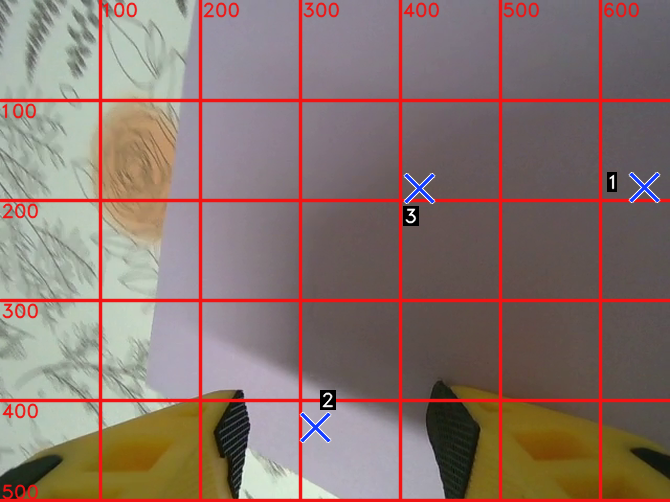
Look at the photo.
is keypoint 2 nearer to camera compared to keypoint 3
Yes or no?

No.

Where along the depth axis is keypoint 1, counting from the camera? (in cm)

Around 7.1 cm.

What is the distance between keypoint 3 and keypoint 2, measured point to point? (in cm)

Around 6.6 cm.

